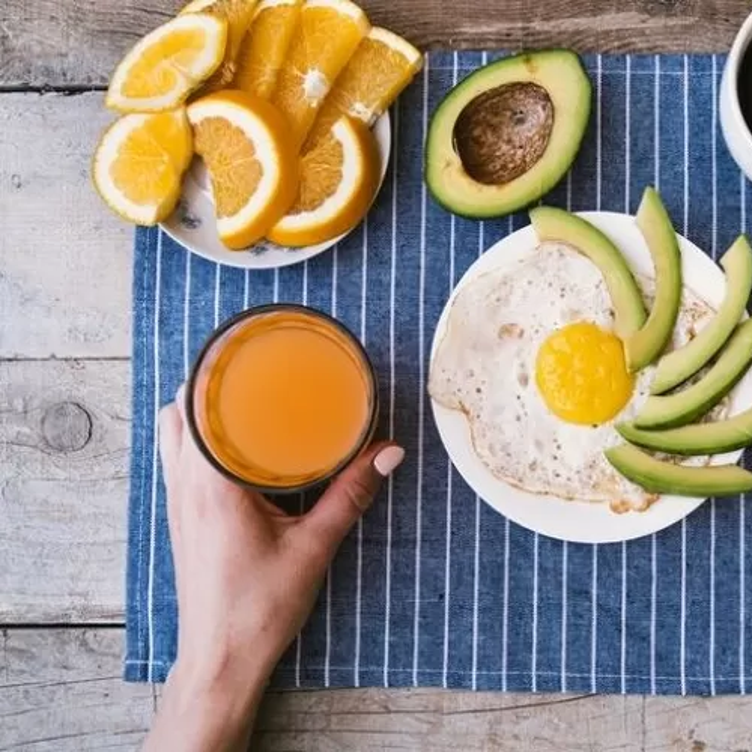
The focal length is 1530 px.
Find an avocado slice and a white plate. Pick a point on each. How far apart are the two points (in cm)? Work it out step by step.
Avocado slice: pixel (662, 280), depth ≈ 76.4 cm
White plate: pixel (581, 510), depth ≈ 76.4 cm
Difference in the image plane ≈ 12.2 cm
Depth difference = 76.4 - 76.4 = 0.0 cm
Distance = sqrt(difference in the image plane^2 + depth difference^2) = sqrt(12.2^2 + 0.0^2) = 12.2 cm
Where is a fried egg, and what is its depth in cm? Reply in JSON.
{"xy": [549, 373], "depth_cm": 75.9}
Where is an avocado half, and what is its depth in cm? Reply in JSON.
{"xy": [507, 133], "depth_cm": 77.2}
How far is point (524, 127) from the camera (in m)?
0.773
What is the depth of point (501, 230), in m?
0.796
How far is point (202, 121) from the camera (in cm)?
75.2
